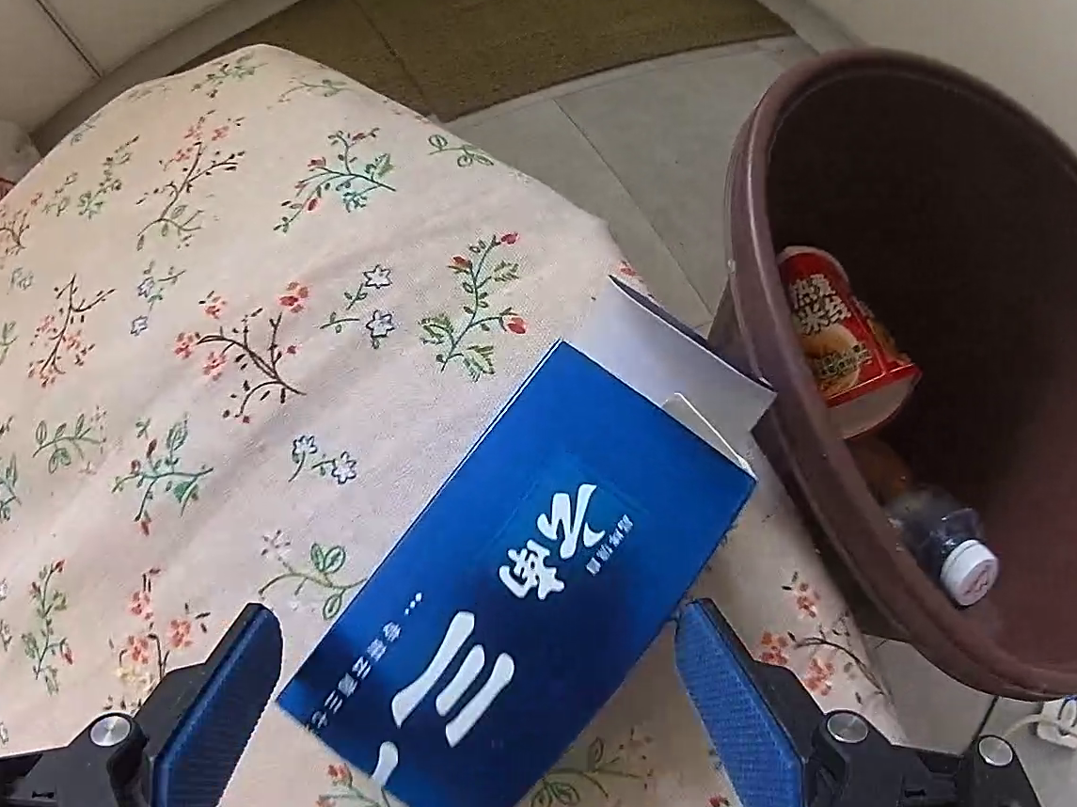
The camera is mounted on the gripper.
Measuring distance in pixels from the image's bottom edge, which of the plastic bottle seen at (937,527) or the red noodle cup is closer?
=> the plastic bottle
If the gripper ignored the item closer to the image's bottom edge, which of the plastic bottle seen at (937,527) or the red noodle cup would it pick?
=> the red noodle cup
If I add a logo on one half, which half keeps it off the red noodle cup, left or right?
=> left
